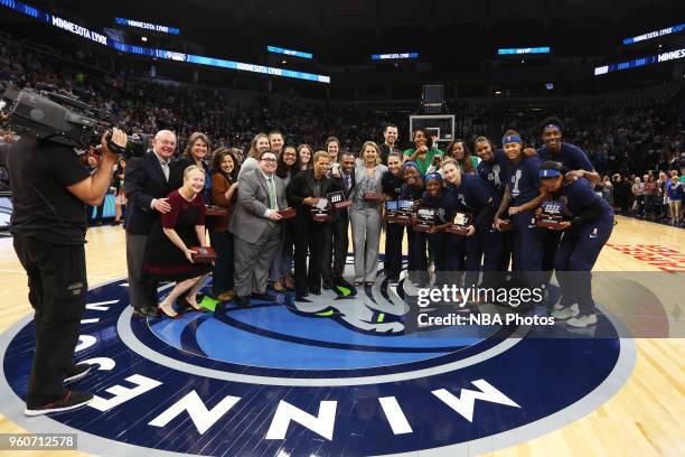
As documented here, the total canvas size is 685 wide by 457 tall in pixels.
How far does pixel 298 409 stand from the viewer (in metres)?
2.41

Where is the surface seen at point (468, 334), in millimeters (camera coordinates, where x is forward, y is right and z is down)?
(3592, 1070, 899)

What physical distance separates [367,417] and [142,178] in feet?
9.32

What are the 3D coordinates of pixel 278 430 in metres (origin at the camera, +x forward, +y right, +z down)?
(2.21, -0.34, 1.06)

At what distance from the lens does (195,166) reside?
387 centimetres

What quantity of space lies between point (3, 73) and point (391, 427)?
61.0 feet

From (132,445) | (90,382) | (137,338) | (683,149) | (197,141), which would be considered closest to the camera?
(132,445)

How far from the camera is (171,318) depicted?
3.96 metres

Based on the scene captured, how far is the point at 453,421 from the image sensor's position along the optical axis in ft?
7.45

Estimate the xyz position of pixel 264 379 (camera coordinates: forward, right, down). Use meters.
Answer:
(2.77, -0.51, 0.99)

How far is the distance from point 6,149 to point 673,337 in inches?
427

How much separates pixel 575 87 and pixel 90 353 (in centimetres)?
3112

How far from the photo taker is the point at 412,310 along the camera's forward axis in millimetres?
4184

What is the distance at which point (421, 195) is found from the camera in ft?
16.3

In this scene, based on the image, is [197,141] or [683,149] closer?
[197,141]

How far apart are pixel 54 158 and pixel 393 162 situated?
11.6 feet

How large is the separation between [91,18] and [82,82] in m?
3.75

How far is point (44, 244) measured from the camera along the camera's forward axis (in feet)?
7.43

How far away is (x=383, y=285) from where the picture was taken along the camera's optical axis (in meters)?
5.20

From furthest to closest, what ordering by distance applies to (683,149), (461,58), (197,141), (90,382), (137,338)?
(461,58) > (683,149) > (197,141) > (137,338) > (90,382)

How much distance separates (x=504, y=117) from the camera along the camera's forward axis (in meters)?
27.5

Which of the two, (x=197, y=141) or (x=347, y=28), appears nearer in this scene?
(x=197, y=141)

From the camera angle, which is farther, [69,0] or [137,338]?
[69,0]
